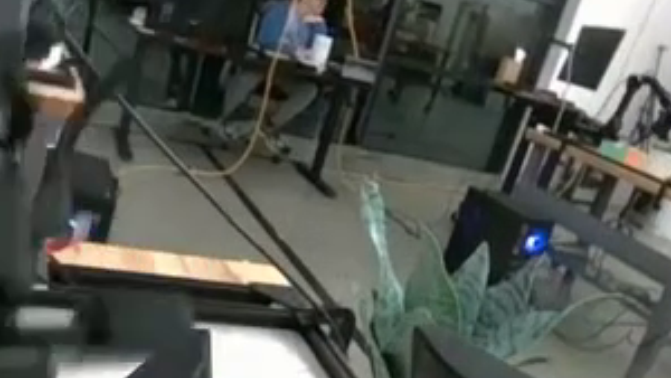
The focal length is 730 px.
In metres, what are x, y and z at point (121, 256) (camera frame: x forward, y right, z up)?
(0.825, -0.248, -0.077)

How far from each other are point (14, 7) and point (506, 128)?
5643 mm

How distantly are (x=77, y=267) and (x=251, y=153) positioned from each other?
3920mm

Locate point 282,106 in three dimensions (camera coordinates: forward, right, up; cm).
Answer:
(469.5, -34.7, 51.9)

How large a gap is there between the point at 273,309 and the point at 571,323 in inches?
127.69

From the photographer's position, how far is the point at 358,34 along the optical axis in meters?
5.141

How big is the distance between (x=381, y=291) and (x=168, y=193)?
3.246 m

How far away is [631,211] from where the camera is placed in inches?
157.50

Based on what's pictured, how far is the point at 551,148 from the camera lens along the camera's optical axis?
4132 millimetres

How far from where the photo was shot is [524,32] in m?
5.795

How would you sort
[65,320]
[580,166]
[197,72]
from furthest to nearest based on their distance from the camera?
[197,72]
[580,166]
[65,320]

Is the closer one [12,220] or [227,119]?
[12,220]

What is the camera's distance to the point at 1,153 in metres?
0.249

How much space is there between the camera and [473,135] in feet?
18.928

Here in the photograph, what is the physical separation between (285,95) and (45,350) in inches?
176.70

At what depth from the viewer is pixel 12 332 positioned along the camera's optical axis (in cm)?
24.7

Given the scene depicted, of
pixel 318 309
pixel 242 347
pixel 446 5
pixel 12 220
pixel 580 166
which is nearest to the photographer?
pixel 12 220

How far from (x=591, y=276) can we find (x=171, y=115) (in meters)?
2.651

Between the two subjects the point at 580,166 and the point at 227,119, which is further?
the point at 227,119

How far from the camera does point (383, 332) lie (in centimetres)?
49.1

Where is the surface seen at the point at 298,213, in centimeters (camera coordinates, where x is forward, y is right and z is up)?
(398.2, -21.1, -13.7)

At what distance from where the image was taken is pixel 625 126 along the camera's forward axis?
4.162m

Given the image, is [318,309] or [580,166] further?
[580,166]
